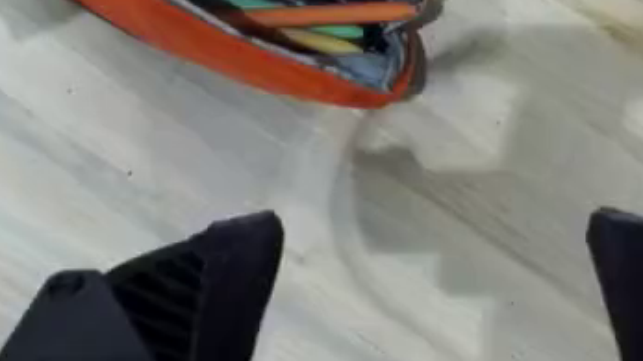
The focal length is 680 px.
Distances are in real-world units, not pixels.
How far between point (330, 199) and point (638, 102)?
0.611ft

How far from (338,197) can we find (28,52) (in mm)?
200

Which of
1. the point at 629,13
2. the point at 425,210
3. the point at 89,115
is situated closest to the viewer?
the point at 629,13

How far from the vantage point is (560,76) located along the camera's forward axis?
1.201 ft

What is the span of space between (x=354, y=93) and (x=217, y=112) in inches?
4.56

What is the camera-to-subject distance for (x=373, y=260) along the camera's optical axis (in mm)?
408

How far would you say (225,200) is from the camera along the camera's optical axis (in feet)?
1.383

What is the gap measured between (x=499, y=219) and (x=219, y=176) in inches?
6.63

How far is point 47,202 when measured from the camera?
1.462 ft

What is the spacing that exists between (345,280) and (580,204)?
0.485 ft

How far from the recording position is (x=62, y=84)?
0.429 meters

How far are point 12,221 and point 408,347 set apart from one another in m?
0.256

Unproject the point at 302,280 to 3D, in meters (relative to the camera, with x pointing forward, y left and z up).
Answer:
(0.420, 0.010, -0.061)

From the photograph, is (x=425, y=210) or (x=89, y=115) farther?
(x=89, y=115)

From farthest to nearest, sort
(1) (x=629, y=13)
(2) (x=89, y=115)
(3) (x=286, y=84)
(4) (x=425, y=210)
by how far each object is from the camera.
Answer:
(2) (x=89, y=115)
(4) (x=425, y=210)
(1) (x=629, y=13)
(3) (x=286, y=84)

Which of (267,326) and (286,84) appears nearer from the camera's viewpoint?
(286,84)

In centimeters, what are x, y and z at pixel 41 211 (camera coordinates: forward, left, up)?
(44.8, 16.8, -1.9)

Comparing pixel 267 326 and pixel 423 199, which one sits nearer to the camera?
pixel 423 199

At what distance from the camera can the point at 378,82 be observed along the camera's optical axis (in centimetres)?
33.7

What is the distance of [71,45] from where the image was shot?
42.4cm

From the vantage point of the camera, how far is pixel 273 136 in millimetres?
408

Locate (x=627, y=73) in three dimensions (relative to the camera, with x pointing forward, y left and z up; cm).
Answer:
(35.8, -17.0, 6.0)

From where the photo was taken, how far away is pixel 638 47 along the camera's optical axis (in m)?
0.354
